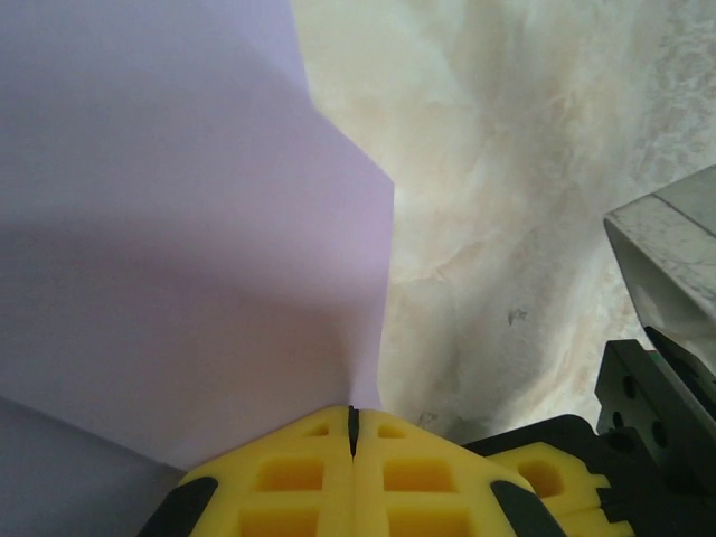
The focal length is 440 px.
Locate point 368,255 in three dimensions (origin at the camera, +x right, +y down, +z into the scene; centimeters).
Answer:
(0.4, -0.3, 9.1)

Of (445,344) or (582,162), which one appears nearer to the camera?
(445,344)

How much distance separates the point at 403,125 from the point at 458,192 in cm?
2.7

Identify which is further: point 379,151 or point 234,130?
point 379,151

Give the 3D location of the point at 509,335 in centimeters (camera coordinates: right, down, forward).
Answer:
(5.5, 2.2, 15.3)

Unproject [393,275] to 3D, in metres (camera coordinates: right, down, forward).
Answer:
(0.010, 0.001, 0.099)

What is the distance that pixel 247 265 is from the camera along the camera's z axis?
71 mm

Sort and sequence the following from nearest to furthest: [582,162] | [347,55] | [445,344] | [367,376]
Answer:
[347,55]
[367,376]
[445,344]
[582,162]

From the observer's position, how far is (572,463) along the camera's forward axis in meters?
0.109

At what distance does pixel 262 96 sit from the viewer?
0.214ft

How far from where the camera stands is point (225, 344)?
72mm

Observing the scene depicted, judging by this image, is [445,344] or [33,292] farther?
[445,344]

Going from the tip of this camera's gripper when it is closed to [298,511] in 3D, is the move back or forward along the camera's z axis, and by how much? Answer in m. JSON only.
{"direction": "back", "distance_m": 0.035}

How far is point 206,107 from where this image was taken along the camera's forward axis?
6.0 centimetres

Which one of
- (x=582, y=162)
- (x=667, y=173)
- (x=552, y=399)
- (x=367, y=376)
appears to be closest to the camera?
(x=367, y=376)

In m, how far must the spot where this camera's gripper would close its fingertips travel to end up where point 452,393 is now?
0.050

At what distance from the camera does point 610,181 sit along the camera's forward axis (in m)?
0.189

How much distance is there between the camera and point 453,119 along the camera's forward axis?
3.92 inches

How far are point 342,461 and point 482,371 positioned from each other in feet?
0.291

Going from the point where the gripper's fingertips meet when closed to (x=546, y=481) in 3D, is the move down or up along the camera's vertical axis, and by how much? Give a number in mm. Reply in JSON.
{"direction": "down", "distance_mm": 19}

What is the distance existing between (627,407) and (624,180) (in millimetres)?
124

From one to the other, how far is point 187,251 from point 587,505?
103 mm

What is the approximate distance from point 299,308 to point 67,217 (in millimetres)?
40

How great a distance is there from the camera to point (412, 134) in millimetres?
91

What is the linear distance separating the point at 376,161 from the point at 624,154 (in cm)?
16.4

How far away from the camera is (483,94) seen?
10.5 cm

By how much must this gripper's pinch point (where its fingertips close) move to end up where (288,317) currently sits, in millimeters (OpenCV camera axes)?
(-12, -26, -14)
